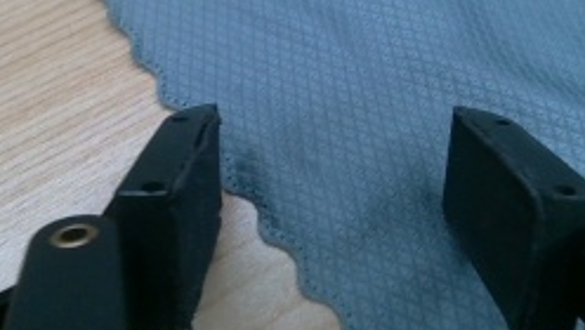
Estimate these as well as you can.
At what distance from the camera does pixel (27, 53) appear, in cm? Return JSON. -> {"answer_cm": 12.5}
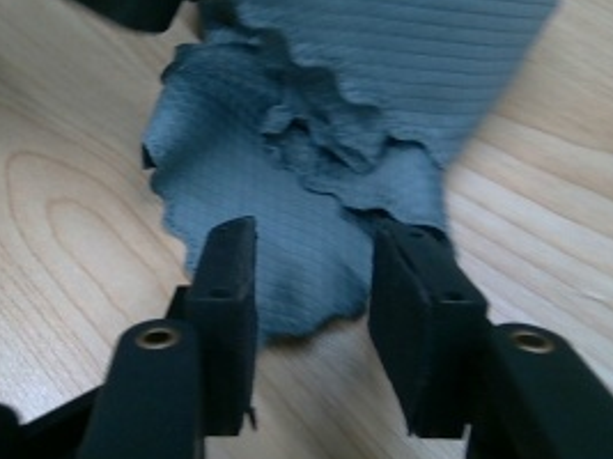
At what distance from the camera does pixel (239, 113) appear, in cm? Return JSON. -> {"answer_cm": 12.5}
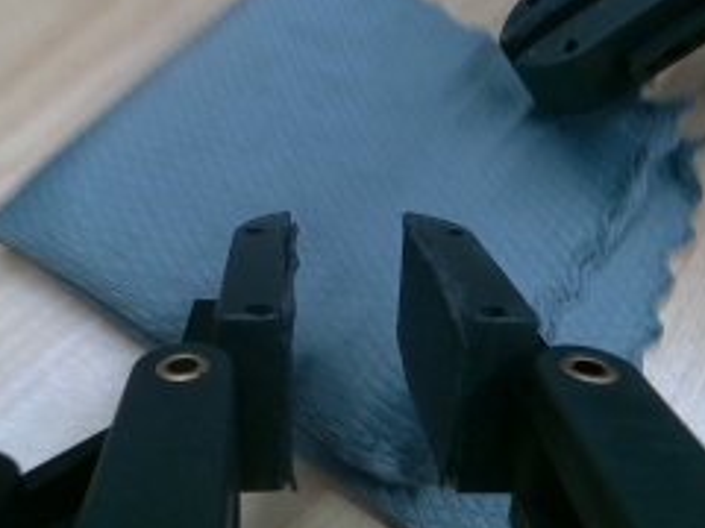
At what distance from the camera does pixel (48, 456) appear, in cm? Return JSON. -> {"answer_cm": 11.4}
